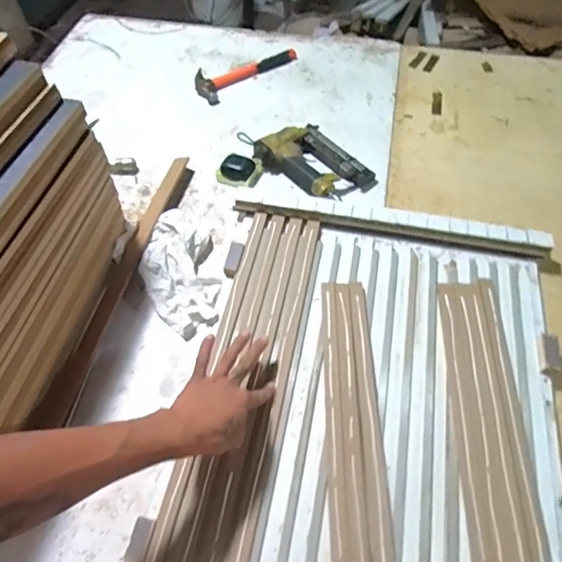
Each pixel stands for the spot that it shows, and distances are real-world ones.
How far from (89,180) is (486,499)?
25.14 inches

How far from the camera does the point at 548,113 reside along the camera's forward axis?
94.5cm

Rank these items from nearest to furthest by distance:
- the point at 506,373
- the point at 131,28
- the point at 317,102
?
the point at 506,373 < the point at 317,102 < the point at 131,28

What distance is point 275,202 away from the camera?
30.04 inches

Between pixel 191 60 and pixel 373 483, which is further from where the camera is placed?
pixel 191 60

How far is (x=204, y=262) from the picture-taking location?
2.468 feet

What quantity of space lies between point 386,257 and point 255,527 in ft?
1.40

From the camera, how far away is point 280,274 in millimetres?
701

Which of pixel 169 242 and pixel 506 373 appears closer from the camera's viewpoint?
pixel 506 373

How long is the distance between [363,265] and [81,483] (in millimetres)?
489

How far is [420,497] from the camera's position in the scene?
0.54m

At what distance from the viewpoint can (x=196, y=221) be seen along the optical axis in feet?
2.58

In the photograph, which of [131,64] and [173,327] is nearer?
[173,327]

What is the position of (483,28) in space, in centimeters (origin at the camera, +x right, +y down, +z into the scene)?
(81.8, -101.9, 184.3)

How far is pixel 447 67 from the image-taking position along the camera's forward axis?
3.387 ft

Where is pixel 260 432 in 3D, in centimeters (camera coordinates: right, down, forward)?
(-2.5, 18.8, 56.8)

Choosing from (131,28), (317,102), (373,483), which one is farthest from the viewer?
(131,28)

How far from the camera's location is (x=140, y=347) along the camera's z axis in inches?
26.29

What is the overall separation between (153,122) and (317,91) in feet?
1.18

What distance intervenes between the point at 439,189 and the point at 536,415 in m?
0.42

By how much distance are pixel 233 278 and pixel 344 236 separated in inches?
7.76

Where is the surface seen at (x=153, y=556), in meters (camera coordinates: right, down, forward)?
(-0.139, 0.301, 0.499)

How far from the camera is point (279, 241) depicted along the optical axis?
2.430ft
